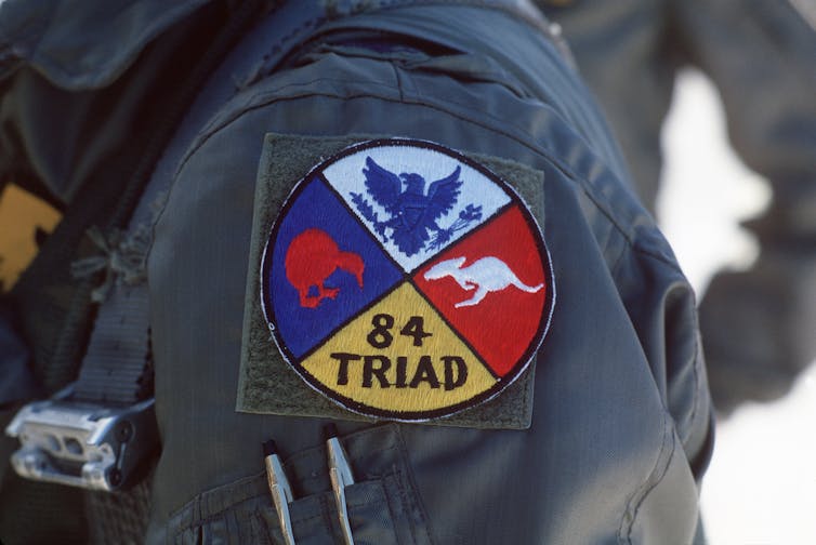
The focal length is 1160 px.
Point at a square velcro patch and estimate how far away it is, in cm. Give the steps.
Pixel: (395, 283)
Endpoints: (250, 255), (551, 314)
Span in pixels = √((551 - 250)² + (314 - 255)²) = 307 px
Real span ≈ 10.5 cm
Depth = focal length · real span / span in pixels = 1160 · 10.5 / 307 = 39.7 cm
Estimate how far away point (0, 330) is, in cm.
51.3
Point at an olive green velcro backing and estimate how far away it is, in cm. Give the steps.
Pixel: (258, 337)
Endpoints: (255, 186), (498, 428)
Span in pixels = √((498 - 255)² + (428 - 186)²) = 343 px
Real span ≈ 11.7 cm
Depth = focal length · real span / span in pixels = 1160 · 11.7 / 343 = 39.6 cm
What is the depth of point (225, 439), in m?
0.397
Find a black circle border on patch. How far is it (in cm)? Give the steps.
Pixel: (408, 278)
Endpoints: (267, 239), (547, 332)
Span in pixels = √((547 - 267)² + (332 - 239)²) = 295 px
Real span ≈ 10.0 cm
Depth = focal length · real span / span in pixels = 1160 · 10.0 / 295 = 39.3 cm
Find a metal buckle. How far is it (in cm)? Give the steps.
Pixel: (82, 441)
Endpoints: (7, 434), (157, 440)
Span in pixels = √((157 - 7)² + (440 - 434)²) = 150 px
Real span ≈ 5.8 cm
Depth = focal length · real span / span in pixels = 1160 · 5.8 / 150 = 44.9 cm
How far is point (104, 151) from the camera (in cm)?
53.0
